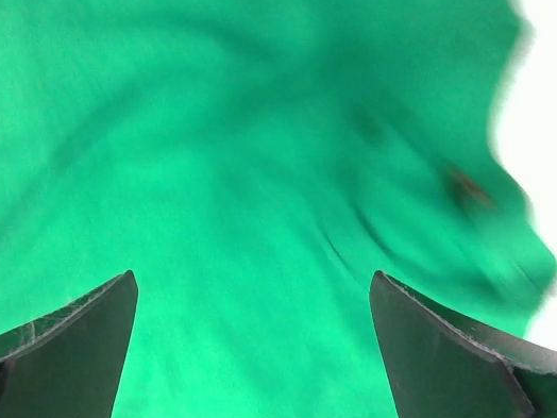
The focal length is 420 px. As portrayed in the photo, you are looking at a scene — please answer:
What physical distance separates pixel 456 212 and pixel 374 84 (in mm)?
78

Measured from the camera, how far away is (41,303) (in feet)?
0.771

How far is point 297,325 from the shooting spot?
237 mm

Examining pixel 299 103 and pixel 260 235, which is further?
pixel 260 235

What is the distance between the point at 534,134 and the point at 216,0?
6.42 inches

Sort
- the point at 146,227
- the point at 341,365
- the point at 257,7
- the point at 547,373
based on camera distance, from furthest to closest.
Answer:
the point at 341,365 > the point at 146,227 > the point at 257,7 > the point at 547,373

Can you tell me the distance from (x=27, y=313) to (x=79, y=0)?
175 mm

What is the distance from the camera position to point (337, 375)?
0.246m

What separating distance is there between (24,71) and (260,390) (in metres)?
0.219

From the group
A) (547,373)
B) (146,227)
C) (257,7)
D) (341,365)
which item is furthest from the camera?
(341,365)

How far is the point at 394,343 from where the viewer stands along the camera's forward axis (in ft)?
0.408

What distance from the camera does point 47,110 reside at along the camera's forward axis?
20.2 cm

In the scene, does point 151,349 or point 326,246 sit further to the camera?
point 151,349

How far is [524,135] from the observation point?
20.8 cm

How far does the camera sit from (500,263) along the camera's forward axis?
226 mm

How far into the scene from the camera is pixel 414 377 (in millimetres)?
109

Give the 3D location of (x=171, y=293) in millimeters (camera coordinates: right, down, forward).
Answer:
(-61, 48, 232)

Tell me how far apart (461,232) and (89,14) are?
211 mm

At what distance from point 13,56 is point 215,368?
0.655 ft

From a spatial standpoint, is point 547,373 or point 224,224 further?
point 224,224

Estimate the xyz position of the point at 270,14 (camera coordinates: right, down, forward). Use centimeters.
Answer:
(-0.4, -8.7, 18.8)

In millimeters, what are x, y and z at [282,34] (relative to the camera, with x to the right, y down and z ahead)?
(1, -79, 191)

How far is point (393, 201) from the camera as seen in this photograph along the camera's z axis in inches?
8.48
